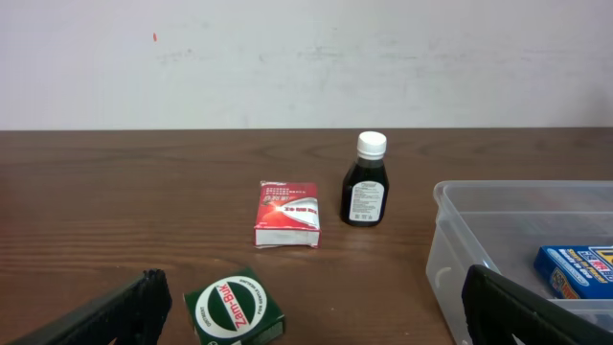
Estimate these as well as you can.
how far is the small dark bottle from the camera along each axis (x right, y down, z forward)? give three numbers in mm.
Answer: (62, 10, 341)
